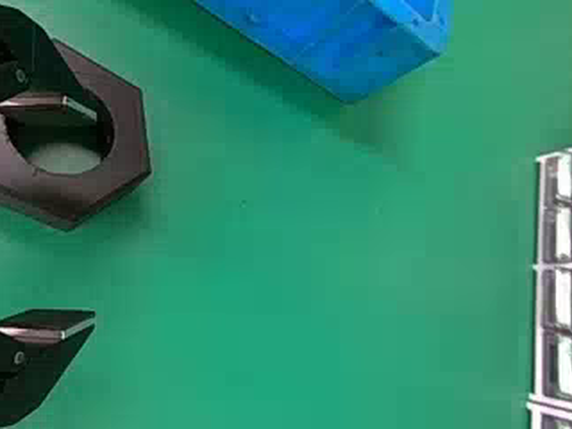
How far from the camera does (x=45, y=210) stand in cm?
18.0

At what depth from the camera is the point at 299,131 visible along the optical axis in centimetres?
34.1

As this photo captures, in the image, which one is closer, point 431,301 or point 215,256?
point 215,256

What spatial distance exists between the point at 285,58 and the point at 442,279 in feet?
0.910

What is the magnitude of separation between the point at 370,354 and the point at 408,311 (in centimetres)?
6.4

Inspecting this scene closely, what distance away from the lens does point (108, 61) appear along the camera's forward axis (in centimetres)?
25.5

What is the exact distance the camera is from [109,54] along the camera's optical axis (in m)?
0.257

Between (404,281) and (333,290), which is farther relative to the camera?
(404,281)

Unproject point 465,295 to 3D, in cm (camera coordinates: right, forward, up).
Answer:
(19.8, 43.7, -9.0)

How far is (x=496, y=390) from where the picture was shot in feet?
1.448

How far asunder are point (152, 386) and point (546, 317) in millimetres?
470

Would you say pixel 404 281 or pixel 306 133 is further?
pixel 404 281

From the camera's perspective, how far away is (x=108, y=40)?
0.846ft

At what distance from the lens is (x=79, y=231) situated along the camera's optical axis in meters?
0.229

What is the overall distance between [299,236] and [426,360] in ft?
0.623

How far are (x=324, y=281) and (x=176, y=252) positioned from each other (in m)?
0.132

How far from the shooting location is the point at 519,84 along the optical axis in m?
0.580

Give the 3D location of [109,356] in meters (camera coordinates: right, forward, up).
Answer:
(-0.108, 0.229, -0.087)

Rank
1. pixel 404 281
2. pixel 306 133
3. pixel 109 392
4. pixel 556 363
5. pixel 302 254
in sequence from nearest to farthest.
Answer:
pixel 109 392
pixel 302 254
pixel 306 133
pixel 404 281
pixel 556 363

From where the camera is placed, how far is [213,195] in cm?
28.6

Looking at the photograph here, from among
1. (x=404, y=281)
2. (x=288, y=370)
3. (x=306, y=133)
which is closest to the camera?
(x=288, y=370)

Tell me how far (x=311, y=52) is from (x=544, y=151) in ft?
1.497

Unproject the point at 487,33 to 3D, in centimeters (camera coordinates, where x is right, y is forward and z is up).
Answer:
(27.9, 55.3, 25.3)
